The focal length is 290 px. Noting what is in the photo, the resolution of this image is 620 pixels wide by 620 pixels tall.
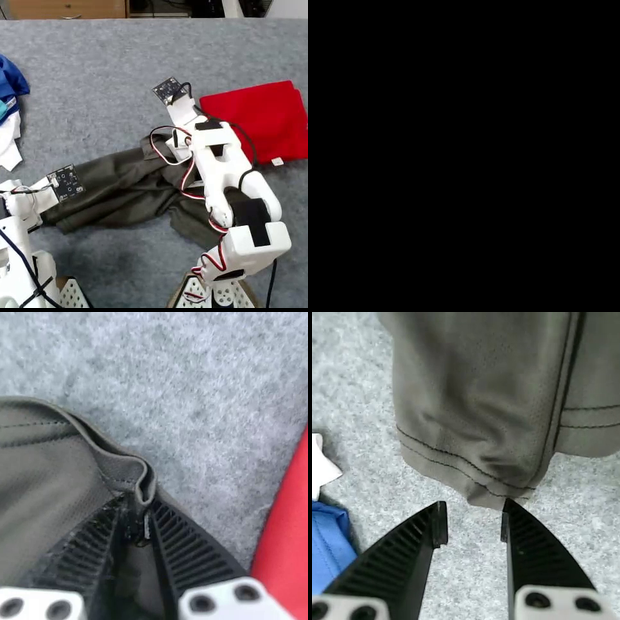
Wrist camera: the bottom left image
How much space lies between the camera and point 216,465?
0.132 metres

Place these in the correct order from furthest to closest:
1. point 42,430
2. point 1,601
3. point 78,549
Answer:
point 42,430 → point 78,549 → point 1,601

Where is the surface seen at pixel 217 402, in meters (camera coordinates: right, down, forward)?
(0.028, -0.028, 0.127)

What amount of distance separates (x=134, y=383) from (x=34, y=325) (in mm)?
44

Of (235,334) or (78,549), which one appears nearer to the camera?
(78,549)

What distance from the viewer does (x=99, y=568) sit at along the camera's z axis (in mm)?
90

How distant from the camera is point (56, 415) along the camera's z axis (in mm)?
115

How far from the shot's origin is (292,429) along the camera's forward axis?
0.132 metres

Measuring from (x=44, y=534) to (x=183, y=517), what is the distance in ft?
0.189

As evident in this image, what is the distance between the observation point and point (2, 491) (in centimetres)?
11.6

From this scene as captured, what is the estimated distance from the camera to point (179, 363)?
0.404 feet

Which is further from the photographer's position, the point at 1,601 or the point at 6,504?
the point at 6,504

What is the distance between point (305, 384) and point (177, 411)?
0.059m

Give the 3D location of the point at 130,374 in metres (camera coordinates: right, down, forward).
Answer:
(-0.010, -0.038, 0.122)

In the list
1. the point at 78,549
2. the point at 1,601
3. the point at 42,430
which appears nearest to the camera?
the point at 1,601

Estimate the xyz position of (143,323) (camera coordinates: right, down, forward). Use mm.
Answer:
(-4, -58, 119)

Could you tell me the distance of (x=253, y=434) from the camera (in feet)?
0.430

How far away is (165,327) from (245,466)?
0.229 ft

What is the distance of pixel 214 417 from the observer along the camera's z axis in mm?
128

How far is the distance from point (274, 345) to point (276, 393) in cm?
2.1

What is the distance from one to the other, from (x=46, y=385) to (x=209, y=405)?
0.069 meters

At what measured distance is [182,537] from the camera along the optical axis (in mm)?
103

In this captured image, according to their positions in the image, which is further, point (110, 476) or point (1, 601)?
point (110, 476)
